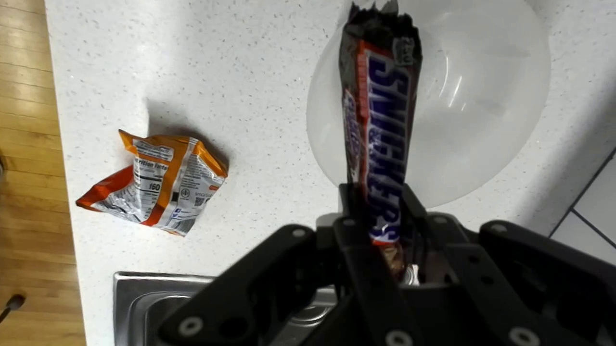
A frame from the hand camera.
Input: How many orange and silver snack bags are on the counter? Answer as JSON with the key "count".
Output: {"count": 1}
Input: Compute the norm of the vector from the candy bar at (384, 124) to the surface at (126, 316). Report lengths in millimeters. Tell me briefly.
Output: Close to 484 millimetres.
Input: I need to know if the surface at (66, 19) is closer than 510 millimetres to the camera. True or false?
Output: True.
Input: How far is the candy bar at (384, 124) from me, looking through this camera, in millimeters? Tell me briefly.
Output: Somewhere near 139 millimetres.
Input: what depth is the surface at (376, 61) at
Report lengths in millimeters. Tell me briefly.
Output: Close to 133 millimetres.
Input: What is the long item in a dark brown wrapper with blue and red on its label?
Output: It is a Snickers bar.
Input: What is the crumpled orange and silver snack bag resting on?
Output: The white speckled counter
